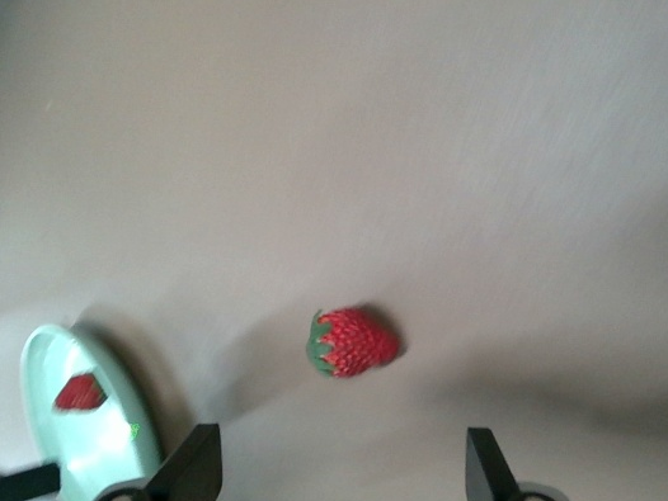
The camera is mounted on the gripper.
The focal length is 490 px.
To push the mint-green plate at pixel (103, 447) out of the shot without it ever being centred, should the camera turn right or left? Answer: Right
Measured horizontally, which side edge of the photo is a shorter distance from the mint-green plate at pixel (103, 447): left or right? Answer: Left
